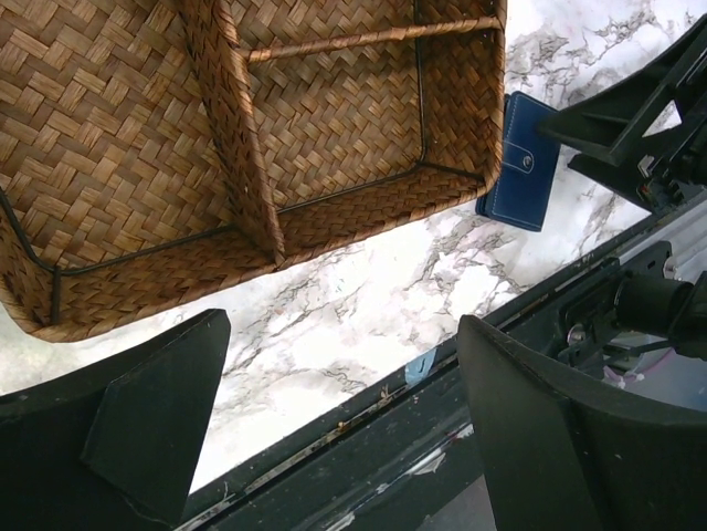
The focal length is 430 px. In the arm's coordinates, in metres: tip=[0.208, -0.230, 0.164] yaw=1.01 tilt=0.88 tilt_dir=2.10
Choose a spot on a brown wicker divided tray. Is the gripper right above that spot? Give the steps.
Brown wicker divided tray: at (194, 146)
Spot straight below the gripper: (234, 275)
Error right in the picture ≈ -0.022 m
Error up in the picture ≈ 0.077 m
Picture right, in the arm's axes = (cos(yaw), sin(yaw)) = (cos(1.01), sin(1.01)) = (0.532, 0.847)
Picture up, in the arm's axes = (-sin(yaw), cos(yaw)) = (-0.847, 0.532)
Move = error right × picture right + error up × picture up = -0.022 × (0.532, 0.847) + 0.077 × (-0.847, 0.532) = (-0.077, 0.022) m
New position = tip + move = (0.208, -0.230) + (-0.077, 0.022) = (0.131, -0.208) m
Length of the move = √((-0.077)² + 0.022²) = 0.080 m
Lined up (within 0.02 m)? 0.080 ≥ 0.02, so no
